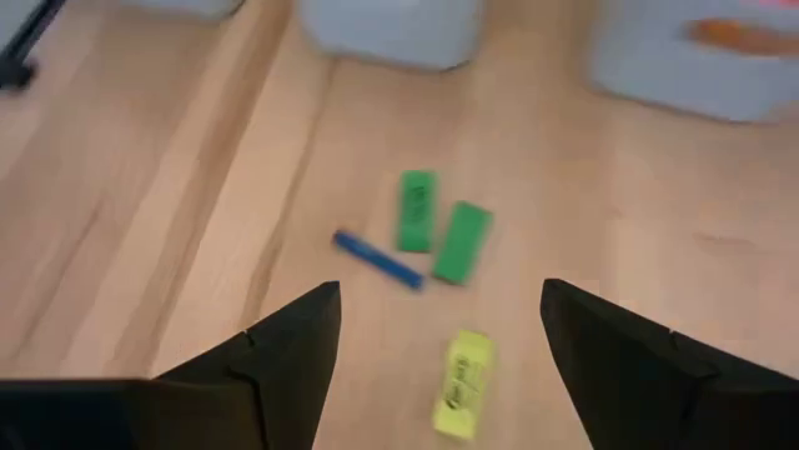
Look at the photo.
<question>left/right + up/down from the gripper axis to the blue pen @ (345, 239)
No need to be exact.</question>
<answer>Left 4 centimeters, down 3 centimeters.</answer>
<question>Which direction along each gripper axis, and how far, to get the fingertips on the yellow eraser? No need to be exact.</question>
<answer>Right 2 centimeters, down 9 centimeters, forward 5 centimeters.</answer>
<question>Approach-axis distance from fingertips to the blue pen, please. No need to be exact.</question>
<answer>11 centimeters.</answer>
